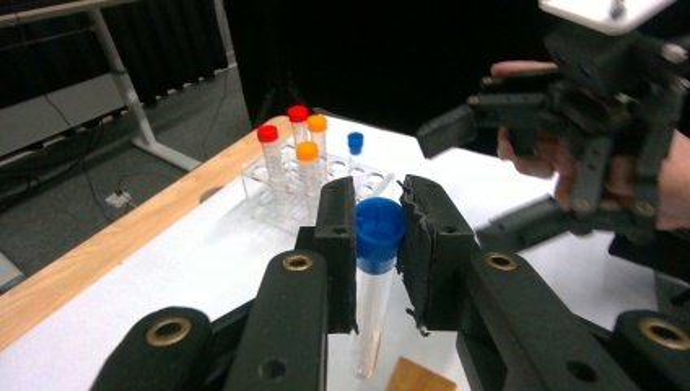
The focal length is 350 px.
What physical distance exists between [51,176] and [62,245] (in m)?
0.52

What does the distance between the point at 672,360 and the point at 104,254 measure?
51.1cm

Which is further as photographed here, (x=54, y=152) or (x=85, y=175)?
(x=54, y=152)

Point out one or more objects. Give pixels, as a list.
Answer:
- blue cap (376, 269)
- clear plastic rack (277, 191)

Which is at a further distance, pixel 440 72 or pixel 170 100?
pixel 170 100

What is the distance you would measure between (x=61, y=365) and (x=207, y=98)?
2.22m

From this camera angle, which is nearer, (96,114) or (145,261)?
(145,261)

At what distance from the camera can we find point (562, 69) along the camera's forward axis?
8.02 inches

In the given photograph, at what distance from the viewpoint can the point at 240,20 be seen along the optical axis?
1.35 metres

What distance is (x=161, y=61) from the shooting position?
2229mm

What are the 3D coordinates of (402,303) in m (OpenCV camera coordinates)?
(0.055, 0.104, 0.340)

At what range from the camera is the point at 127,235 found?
0.45 meters

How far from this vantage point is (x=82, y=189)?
5.137 feet

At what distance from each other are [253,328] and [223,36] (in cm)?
300.1

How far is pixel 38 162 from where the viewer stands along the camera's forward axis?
1.72 meters

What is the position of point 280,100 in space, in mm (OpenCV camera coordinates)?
(-293, -436, 1605)

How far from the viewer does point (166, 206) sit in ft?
1.63

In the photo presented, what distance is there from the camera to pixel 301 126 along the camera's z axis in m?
0.39
